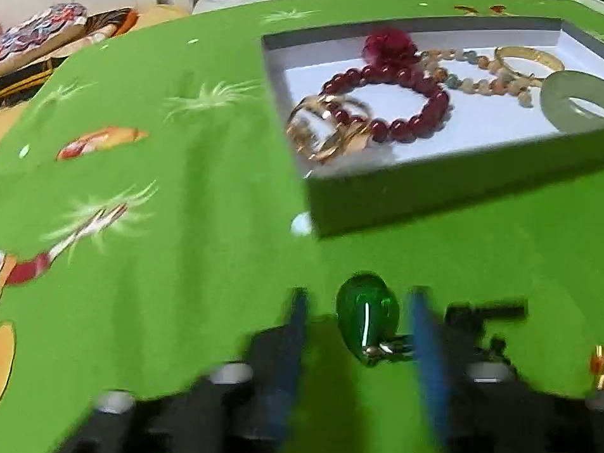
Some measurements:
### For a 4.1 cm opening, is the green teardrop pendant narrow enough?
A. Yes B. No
A. Yes

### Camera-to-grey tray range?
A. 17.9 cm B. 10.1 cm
A. 17.9 cm

